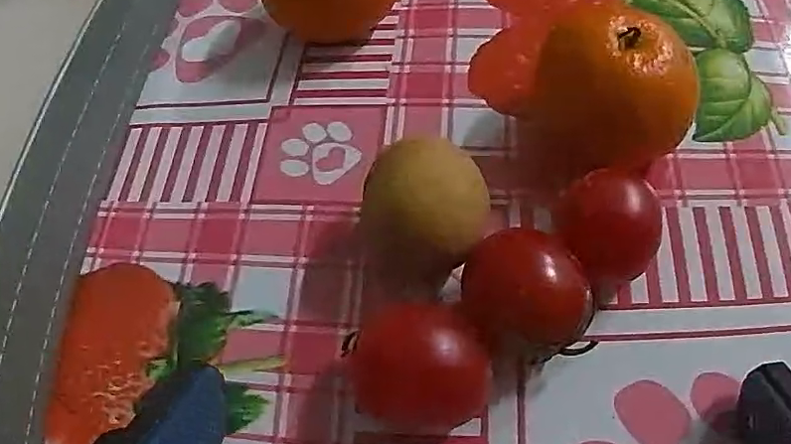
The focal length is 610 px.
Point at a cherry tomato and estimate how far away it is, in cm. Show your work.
Position in the image: (415, 364)
Edge pixels: (346, 367), (490, 367)
Size in pixels = 490 - 346 = 144 px
Real size ≈ 2.5 cm
Depth = focal length * real size / size in pixels = 610 * 2.5 / 144 = 10.6 cm
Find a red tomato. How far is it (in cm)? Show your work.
Position in the image: (526, 288)
Edge pixels: (462, 278), (590, 293)
Size in pixels = sqrt((590 - 462)^2 + (293 - 278)^2) = 129 px
Real size ≈ 2.3 cm
Depth = focal length * real size / size in pixels = 610 * 2.3 / 129 = 10.9 cm
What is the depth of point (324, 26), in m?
0.150
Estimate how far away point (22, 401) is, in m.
0.098
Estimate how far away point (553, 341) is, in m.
0.108
